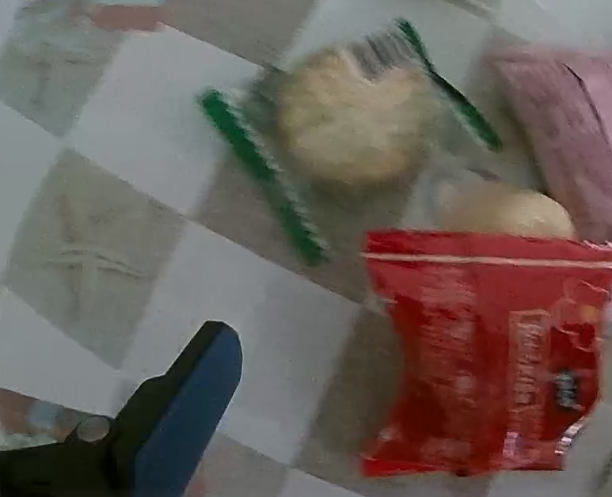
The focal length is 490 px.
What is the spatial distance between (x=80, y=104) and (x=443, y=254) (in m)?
0.15

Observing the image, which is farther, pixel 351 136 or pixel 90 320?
pixel 90 320

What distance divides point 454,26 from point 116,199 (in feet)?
0.48

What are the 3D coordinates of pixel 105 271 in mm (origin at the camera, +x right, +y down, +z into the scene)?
(-75, 10, 170)

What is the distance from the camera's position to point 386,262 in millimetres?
122

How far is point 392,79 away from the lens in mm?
151

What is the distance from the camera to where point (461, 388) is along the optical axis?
122mm

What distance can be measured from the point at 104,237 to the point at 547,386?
0.510 feet

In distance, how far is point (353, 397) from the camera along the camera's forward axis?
159 mm

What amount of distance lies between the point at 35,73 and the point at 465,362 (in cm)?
20.5

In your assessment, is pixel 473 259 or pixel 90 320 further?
pixel 90 320

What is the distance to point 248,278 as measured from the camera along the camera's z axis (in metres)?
0.17

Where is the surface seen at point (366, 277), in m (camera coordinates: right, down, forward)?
(0.020, 0.010, 0.164)

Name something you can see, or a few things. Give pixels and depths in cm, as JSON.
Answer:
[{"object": "smooth checkered tablecloth", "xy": [115, 139], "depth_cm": 17.7}, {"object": "red packet", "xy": [488, 353], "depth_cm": 11.8}]

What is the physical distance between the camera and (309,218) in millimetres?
159

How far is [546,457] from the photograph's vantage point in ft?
0.40

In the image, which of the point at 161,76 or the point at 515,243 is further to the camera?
the point at 161,76

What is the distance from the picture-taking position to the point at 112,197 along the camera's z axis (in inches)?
6.85
